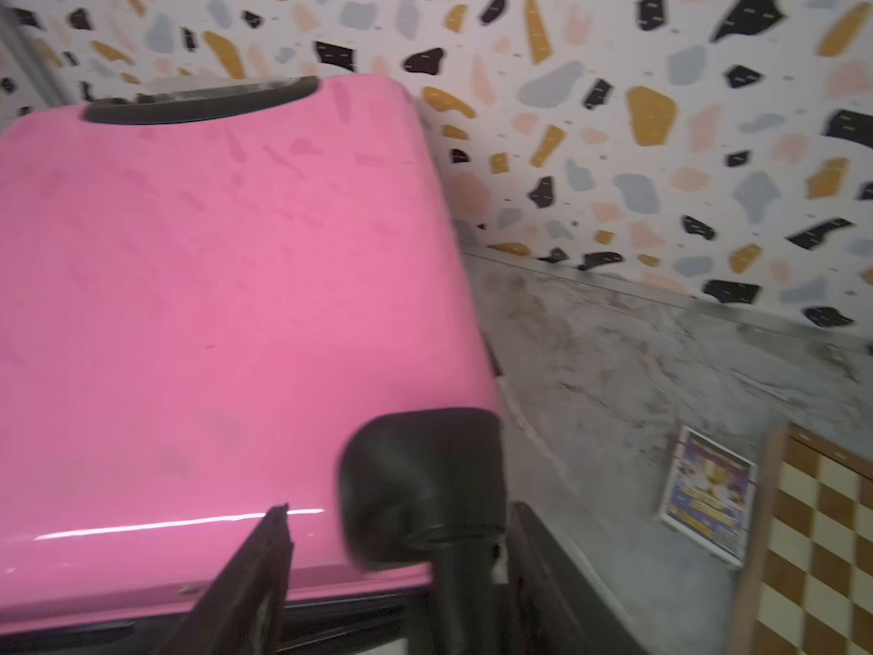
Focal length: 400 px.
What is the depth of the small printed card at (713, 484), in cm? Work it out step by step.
Real span ~ 8.6 cm
Endpoints: (699, 544), (722, 446)
Apparent span = sqrt((722 - 699)**2 + (544 - 446)**2) = 101 px
Depth = focal length * real span / apparent span = 400 * 8.6 / 101 = 34.1 cm
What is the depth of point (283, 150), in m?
0.281
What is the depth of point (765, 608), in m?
0.279
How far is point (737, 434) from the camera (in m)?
0.380
